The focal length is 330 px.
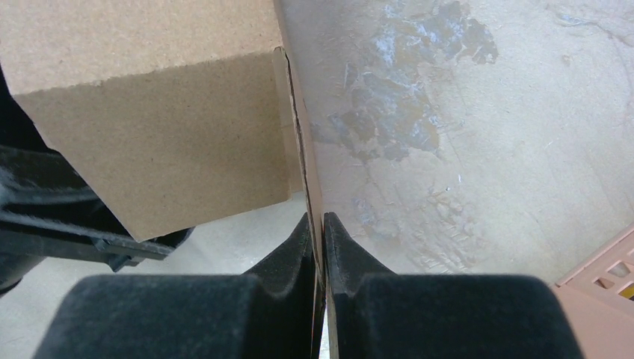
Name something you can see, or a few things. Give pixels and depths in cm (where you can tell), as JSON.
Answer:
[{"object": "folded wall", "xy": [164, 113]}, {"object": "organizer", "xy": [605, 280], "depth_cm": 24.3}]

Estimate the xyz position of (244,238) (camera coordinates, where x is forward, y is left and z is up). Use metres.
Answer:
(0.266, 0.065, -0.044)

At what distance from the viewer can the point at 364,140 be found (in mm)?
261

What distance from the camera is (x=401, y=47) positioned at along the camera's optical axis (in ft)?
0.84

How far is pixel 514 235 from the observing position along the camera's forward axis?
0.876 feet

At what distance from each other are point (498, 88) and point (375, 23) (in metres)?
0.11

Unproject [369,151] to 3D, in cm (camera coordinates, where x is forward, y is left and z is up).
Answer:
(26.2, -3.7, 2.7)

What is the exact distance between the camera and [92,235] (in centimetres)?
13.1

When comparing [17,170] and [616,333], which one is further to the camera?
[616,333]

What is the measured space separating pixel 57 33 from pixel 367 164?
213 millimetres

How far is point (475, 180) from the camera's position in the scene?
264 mm

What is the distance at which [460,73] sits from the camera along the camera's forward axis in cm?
25.8

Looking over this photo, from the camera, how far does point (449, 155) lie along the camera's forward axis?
0.26 metres

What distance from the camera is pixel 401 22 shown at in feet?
0.84

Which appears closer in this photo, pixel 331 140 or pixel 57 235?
pixel 57 235

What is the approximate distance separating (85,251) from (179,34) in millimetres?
117

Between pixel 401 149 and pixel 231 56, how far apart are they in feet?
0.67
